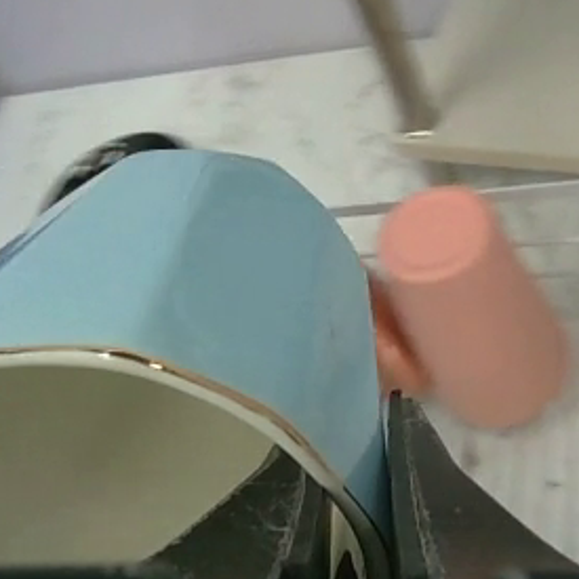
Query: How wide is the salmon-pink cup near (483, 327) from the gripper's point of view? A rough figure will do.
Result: It's about 7 cm across.
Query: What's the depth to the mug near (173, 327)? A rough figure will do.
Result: About 10 cm.
